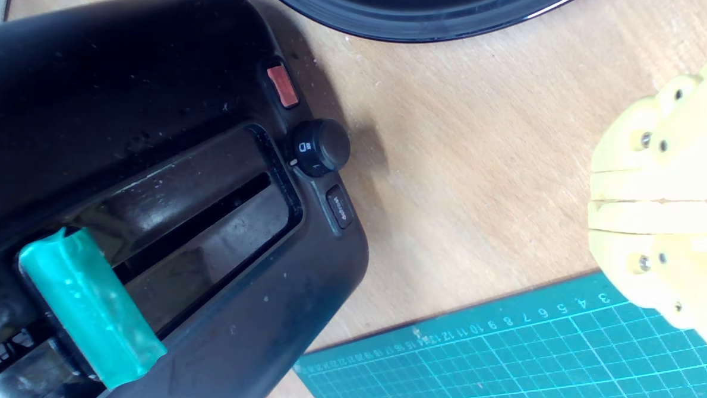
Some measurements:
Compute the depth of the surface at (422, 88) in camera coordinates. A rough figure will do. Depth: 30 cm.
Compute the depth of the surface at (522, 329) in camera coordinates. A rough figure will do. Depth: 33 cm.
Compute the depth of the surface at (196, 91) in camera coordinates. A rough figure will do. Depth: 25 cm.
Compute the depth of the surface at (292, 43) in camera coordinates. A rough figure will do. Depth: 34 cm.
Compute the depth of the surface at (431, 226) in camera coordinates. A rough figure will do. Depth: 34 cm.
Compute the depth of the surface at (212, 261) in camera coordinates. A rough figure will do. Depth: 23 cm.
